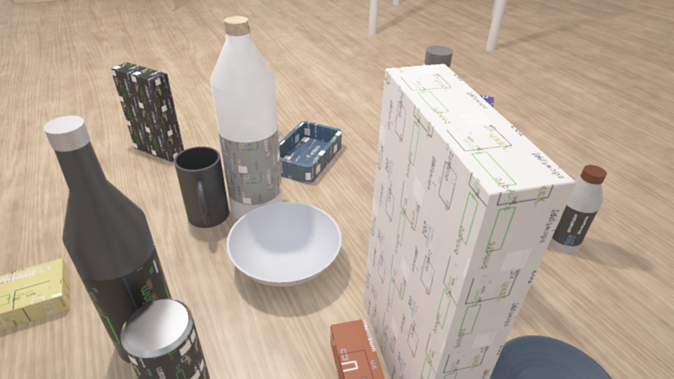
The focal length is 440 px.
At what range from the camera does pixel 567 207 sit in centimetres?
64.7

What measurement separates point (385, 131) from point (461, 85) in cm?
8.2

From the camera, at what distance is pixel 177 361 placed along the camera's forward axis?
421mm

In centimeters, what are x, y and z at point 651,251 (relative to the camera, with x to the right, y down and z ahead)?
(49.3, 9.7, 69.2)

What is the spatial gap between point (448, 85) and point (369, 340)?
0.303 metres

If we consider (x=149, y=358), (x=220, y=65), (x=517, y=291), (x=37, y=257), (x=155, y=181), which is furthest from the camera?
(x=155, y=181)

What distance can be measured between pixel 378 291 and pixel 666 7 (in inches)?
79.79

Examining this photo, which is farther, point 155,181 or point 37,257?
point 155,181

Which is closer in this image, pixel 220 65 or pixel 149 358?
pixel 149 358

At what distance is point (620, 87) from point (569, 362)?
94.2 centimetres

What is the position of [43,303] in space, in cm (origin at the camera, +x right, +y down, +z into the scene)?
(-37.0, 14.4, 55.8)

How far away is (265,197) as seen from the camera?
695 millimetres

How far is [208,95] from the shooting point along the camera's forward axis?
1082 mm

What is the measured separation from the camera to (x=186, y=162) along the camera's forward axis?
2.278 feet

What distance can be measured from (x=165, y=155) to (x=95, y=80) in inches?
18.25

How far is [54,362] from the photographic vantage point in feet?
1.714

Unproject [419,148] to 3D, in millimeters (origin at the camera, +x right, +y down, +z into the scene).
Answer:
(64, -32, 346)

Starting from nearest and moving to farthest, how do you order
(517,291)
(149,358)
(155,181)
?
(517,291) < (149,358) < (155,181)

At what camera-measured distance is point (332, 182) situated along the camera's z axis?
815 mm

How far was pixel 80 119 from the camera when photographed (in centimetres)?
37.4

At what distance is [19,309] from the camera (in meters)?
0.548

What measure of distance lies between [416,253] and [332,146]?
1.638ft
